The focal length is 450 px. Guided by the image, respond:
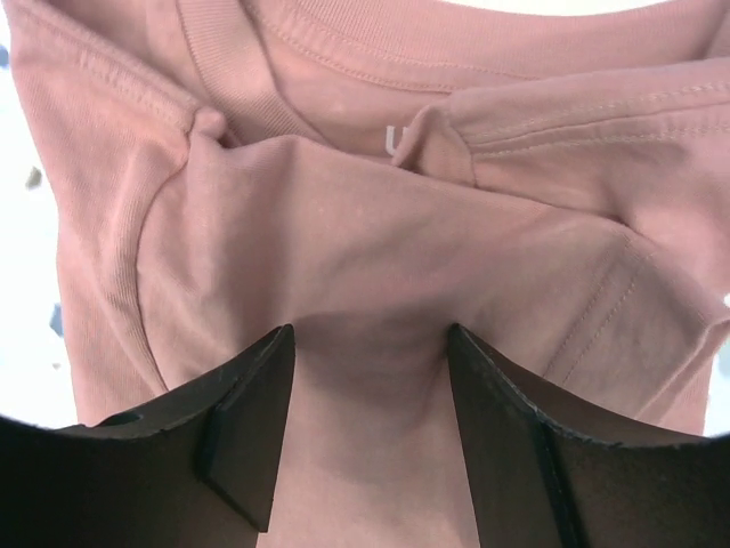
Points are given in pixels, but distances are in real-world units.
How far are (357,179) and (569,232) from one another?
67 millimetres

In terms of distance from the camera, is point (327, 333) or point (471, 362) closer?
point (471, 362)

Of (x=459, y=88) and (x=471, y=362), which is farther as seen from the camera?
(x=459, y=88)

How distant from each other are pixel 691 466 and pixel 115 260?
15.6 centimetres

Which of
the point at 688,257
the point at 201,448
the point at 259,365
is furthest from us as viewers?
the point at 688,257

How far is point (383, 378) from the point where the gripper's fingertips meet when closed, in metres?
0.017

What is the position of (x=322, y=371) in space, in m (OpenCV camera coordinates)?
(-0.018, 0.031, 0.155)

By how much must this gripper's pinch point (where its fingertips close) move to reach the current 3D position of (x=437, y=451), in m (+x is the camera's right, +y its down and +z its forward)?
(0.024, 0.042, 0.009)

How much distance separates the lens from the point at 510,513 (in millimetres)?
83

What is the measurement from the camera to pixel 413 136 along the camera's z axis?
0.136m

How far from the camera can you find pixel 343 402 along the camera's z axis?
15.8 centimetres

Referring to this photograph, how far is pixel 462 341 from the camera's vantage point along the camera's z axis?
0.128 meters

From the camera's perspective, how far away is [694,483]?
0.040 metres

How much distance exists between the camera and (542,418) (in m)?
0.073

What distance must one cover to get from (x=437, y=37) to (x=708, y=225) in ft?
0.319

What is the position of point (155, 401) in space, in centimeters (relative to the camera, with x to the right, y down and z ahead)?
(-4.1, 2.3, 8.4)

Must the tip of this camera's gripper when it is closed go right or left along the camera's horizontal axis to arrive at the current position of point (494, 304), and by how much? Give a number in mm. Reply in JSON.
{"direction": "right", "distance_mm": 40}

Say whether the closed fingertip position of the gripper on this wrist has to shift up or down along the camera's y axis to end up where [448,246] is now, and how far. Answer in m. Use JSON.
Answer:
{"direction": "up", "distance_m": 0.029}

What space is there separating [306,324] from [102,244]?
0.073 m

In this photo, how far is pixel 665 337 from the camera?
133mm

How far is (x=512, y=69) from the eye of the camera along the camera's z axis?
0.136 meters

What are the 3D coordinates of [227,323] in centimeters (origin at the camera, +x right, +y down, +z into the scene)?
(-4.8, 1.4, 14.6)

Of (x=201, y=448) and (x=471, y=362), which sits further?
(x=471, y=362)

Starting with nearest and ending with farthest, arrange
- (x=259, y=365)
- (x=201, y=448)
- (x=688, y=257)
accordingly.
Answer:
(x=201, y=448), (x=259, y=365), (x=688, y=257)

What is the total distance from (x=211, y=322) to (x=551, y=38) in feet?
0.450

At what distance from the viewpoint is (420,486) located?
0.528 feet

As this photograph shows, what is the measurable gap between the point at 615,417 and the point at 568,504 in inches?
0.84
